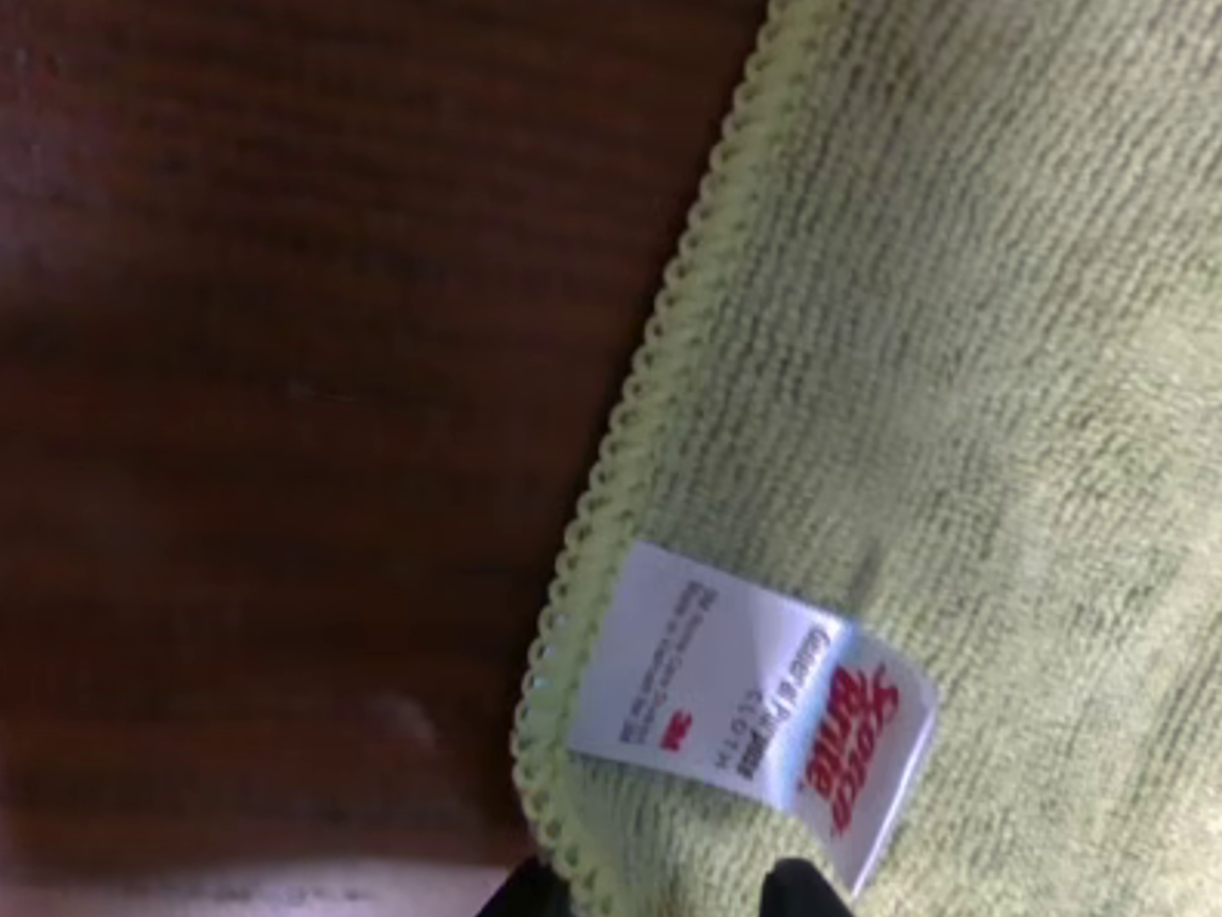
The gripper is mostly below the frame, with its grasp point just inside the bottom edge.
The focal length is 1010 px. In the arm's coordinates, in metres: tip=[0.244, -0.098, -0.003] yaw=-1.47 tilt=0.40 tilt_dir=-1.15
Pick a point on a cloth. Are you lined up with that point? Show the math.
Cloth: pixel (1143, 334)
Where the gripper would land: (620, 857)
Offset right in the image ≈ 0.060 m
Offset up in the image ≈ 0.050 m
Image right, in the arm's axes = (cos(yaw), sin(yaw)) = (cos(-1.47), sin(-1.47)) = (0.101, -0.995)
Image up, in the arm's axes = (-sin(yaw), cos(yaw)) = (0.995, 0.101)
Move = offset right × image right + offset up × image up = 0.060 × (0.101, -0.995) + 0.050 × (0.995, 0.101) = (0.056, -0.055) m
New position = tip + move = (0.244, -0.098) + (0.056, -0.055) = (0.300, -0.153) m
Length of the move = √(0.056² + (-0.055)²) = 0.078 m
Lined up (within 0.02 m)? 0.078 ≥ 0.02, so no
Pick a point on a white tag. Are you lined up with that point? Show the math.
White tag: pixel (748, 696)
Where the gripper would land: (620, 857)
Offset right in the image ≈ 0.015 m
Offset up in the image ≈ 0.015 m
Image right, in the arm's axes = (cos(yaw), sin(yaw)) = (cos(-1.47), sin(-1.47)) = (0.101, -0.995)
Image up, in the arm's axes = (-sin(yaw), cos(yaw)) = (0.995, 0.101)
Move = offset right × image right + offset up × image up = 0.015 × (0.101, -0.995) + 0.015 × (0.995, 0.101) = (0.016, -0.013) m
New position = tip + move = (0.244, -0.098) + (0.016, -0.013) = (0.260, -0.111) m
Length of the move = √(0.016² + (-0.013)²) = 0.021 m
Lined up (within 0.02 m)? 0.021 ≥ 0.02, so no
